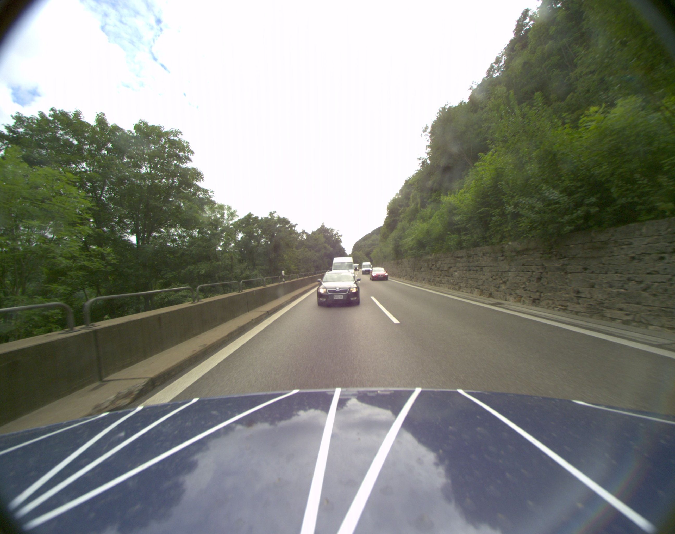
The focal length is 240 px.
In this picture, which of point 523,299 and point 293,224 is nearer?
point 523,299

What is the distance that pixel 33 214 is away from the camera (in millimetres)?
8448

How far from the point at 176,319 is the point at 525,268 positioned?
10.4 metres

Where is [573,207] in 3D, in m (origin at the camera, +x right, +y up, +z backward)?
(6.46, 1.69, -6.52)

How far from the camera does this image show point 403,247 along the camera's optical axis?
27.3 metres

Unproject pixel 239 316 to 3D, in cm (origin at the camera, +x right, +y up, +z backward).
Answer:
(-314, -149, -749)

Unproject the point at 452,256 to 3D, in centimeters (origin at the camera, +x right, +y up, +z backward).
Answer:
(682, 80, -1415)

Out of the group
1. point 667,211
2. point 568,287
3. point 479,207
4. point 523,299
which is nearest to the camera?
point 667,211

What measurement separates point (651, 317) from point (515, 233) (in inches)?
207

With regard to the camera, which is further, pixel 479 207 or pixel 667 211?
pixel 479 207

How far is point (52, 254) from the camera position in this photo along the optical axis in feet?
25.6

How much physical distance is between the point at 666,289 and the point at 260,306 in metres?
10.6

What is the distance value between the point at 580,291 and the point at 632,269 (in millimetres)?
1151

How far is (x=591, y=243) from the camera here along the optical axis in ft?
20.2

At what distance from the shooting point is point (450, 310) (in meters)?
8.37

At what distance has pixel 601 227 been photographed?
626cm

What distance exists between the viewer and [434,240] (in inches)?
704

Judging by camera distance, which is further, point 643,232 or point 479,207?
point 479,207

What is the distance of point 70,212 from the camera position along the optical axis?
8.69 meters

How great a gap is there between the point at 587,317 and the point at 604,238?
1995 mm

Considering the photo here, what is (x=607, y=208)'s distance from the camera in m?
6.24

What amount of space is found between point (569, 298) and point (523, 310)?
1429 millimetres

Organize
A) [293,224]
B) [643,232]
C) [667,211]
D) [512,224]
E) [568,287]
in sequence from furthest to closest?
[293,224] → [512,224] → [568,287] → [643,232] → [667,211]
